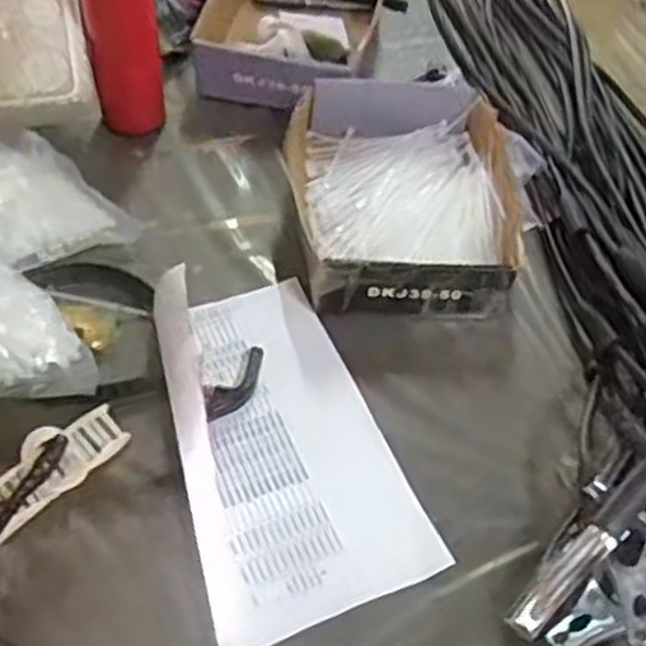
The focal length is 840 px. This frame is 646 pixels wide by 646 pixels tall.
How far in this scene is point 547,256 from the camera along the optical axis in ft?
2.552

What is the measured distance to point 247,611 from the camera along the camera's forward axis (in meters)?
0.555

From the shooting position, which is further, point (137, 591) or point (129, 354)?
point (129, 354)

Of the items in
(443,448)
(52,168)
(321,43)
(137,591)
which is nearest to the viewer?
(137,591)

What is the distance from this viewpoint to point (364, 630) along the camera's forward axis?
55.5 cm

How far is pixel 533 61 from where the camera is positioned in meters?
0.970

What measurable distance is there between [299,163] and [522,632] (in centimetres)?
47.6

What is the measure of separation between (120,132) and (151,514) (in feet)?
1.431

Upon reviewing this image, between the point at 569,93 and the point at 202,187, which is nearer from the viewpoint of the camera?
the point at 202,187

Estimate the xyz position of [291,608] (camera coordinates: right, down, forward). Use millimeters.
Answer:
(-21, 193, 559)

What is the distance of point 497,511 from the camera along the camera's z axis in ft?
2.011

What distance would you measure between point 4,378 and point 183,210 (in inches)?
10.07

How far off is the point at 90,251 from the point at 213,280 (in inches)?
4.24

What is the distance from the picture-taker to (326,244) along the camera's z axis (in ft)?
2.454

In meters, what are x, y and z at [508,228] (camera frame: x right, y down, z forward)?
(0.167, -0.086, 0.755)

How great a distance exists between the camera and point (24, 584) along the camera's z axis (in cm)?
56.9

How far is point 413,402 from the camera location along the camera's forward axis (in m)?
0.675

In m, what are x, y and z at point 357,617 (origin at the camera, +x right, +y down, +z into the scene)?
(0.024, 0.200, 0.560)

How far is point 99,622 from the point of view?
552mm

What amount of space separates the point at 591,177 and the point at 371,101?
0.233 metres

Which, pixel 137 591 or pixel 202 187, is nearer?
pixel 137 591

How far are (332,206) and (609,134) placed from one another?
0.322 metres

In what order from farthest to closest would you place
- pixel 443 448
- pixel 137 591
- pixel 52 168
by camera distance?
pixel 52 168 → pixel 443 448 → pixel 137 591
